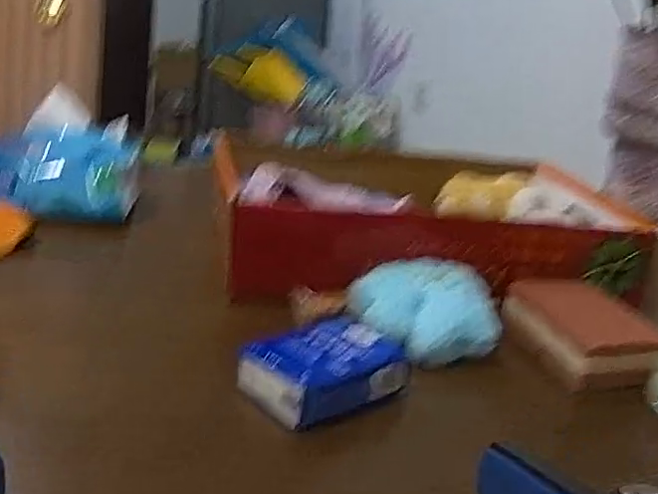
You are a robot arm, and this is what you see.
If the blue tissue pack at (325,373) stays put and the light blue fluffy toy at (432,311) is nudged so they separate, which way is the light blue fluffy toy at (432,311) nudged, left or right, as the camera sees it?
Right.

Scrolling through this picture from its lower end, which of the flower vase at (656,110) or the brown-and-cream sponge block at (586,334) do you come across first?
The brown-and-cream sponge block.

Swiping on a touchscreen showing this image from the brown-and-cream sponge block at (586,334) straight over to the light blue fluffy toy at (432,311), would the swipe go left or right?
Left.

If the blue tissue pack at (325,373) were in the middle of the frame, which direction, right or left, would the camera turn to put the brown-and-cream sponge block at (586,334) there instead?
Right.

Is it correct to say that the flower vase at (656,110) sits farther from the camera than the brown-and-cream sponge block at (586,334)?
Yes.

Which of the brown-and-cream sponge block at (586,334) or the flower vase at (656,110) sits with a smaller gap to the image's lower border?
The brown-and-cream sponge block.

